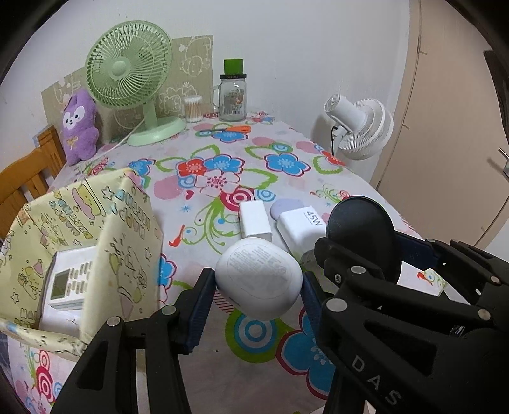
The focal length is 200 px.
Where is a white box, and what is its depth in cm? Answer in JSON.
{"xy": [255, 224], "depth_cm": 18.6}
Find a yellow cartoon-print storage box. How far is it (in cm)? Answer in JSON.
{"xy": [103, 210], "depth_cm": 15.5}
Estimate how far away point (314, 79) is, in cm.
60.5
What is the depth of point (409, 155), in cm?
83.6
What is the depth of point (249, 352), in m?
0.137
